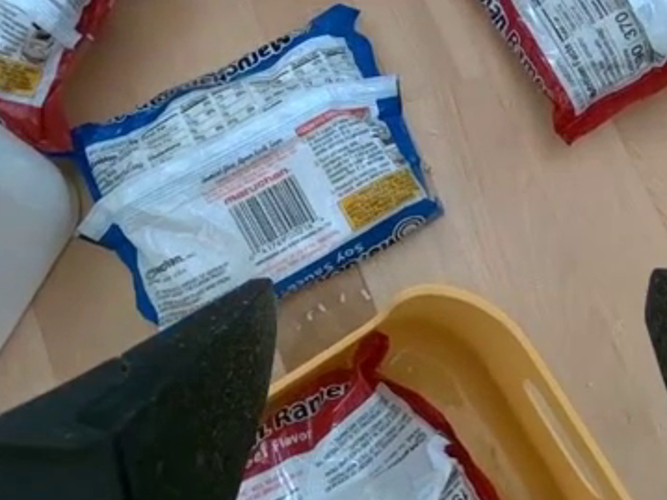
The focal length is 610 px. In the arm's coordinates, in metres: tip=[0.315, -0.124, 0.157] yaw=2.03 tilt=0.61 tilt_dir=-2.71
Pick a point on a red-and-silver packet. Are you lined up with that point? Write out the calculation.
Red-and-silver packet: pixel (368, 469)
Going straight down, the gripper lands at: (419, 337)
Gap right in the picture: about -0.019 m
Gap up in the picture: about -0.046 m
Picture right, in the arm's axes = (cos(yaw), sin(yaw)) = (cos(2.03), sin(2.03)) = (-0.443, 0.896)
Picture up, in the arm's axes = (-sin(yaw), cos(yaw)) = (-0.896, -0.443)
Move = gap right * picture right + gap up * picture up = -0.019 * (-0.443, 0.896) + (-0.046) * (-0.896, -0.443) = (0.050, 0.003) m
Goal = tip + move = (0.315, -0.124) + (0.050, 0.003) = (0.365, -0.121) m
Distance to move = sqrt(0.050^2 + 0.003^2) = 0.050 m
Lined up (within 0.02 m)? 0.050 >= 0.02, so no
